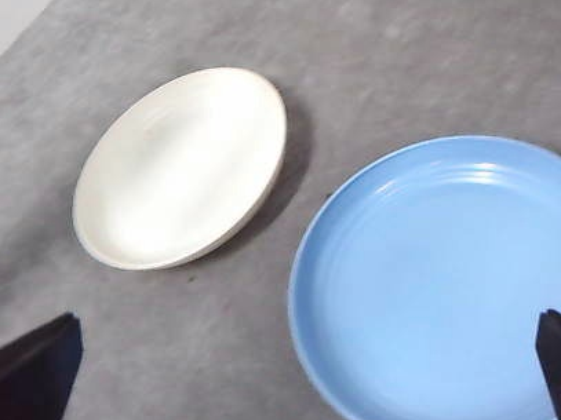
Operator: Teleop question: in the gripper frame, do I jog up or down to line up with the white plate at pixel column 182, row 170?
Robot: Down.
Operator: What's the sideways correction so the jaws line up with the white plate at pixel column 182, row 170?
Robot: Left 0.109 m.
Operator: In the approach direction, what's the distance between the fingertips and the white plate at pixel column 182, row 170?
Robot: 0.401 m.
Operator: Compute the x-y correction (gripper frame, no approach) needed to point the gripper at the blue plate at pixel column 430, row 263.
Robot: Right 0.076 m; down 0.117 m.
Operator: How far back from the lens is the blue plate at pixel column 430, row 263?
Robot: 0.391 m.
